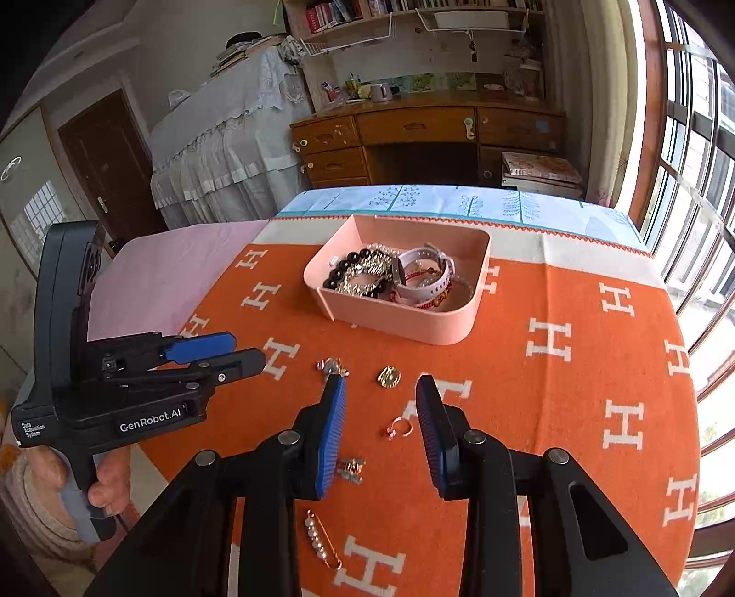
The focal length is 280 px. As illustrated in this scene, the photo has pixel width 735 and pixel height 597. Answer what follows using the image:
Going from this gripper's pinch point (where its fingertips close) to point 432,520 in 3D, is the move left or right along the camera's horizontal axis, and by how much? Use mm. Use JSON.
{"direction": "right", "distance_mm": 37}

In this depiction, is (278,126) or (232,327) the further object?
(278,126)

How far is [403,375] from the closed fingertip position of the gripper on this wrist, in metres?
0.117

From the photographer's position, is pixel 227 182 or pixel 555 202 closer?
pixel 555 202

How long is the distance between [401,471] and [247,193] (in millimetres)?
1611

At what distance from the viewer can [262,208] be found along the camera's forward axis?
1.413 metres

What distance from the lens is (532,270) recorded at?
0.952 feet

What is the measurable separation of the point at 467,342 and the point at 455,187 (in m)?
0.326

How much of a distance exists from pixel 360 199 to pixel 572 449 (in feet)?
1.596

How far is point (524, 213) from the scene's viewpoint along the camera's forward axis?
0.368m

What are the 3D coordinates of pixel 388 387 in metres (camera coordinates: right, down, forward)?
(0.007, 0.062, 0.238)

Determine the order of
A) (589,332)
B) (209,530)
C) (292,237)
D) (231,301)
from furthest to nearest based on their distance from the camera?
1. (292,237)
2. (231,301)
3. (589,332)
4. (209,530)

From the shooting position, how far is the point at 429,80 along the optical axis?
3.671 ft

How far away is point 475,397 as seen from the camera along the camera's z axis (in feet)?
0.710

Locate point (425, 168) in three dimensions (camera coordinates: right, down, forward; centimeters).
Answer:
(24.7, -79.7, 135.9)

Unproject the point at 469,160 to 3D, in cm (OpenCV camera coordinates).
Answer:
(43.5, -75.3, 117.3)

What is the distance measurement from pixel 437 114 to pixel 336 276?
0.942 m

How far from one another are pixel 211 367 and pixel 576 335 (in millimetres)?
303

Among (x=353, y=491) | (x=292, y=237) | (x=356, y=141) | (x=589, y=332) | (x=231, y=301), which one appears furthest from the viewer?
(x=356, y=141)

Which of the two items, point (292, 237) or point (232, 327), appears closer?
point (232, 327)

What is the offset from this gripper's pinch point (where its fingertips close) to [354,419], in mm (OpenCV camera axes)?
(-22, 50, 97)

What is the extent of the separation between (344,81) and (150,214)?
200.1 cm

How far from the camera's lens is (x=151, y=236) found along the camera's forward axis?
3.778ft

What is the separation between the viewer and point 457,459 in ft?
0.233

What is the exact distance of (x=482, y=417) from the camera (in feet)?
0.667

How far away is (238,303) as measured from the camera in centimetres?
36.0

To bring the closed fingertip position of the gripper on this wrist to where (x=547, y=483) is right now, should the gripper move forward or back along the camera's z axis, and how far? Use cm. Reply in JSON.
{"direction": "back", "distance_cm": 7.2}
